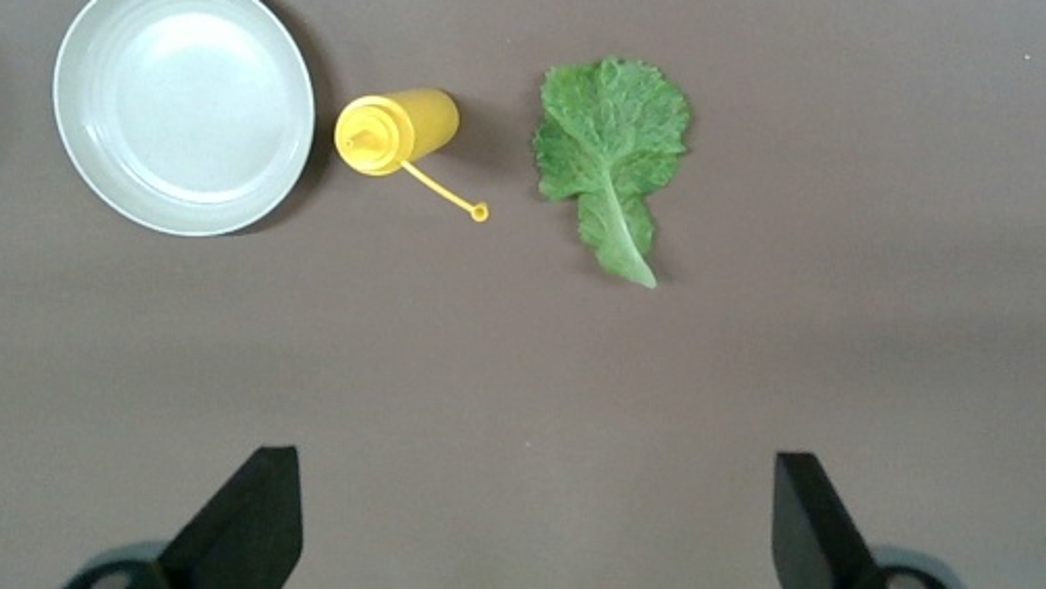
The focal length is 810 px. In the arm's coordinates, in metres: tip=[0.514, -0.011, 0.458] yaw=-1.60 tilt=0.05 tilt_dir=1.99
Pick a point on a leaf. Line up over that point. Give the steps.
Leaf: at (608, 143)
Spot straight below the gripper: (605, 175)
Gap right in the image ≈ 0.002 m
Gap up in the image ≈ 0.024 m
Image right, in the arm's axes = (cos(yaw), sin(yaw)) = (cos(-1.60), sin(-1.60)) = (-0.029, -1.000)
Image up, in the arm's axes = (-sin(yaw), cos(yaw)) = (1.000, -0.029)
Move = gap right × image right + gap up × image up = 0.002 × (-0.029, -1.000) + 0.024 × (1.000, -0.029) = (0.024, -0.003) m
New position = tip + move = (0.514, -0.011) + (0.024, -0.003) = (0.538, -0.014) m
Length of the move = √(0.024² + (-0.003)²) = 0.024 m
Lined up before the move (within 0.02 m)? 0.024 ≥ 0.02, so no
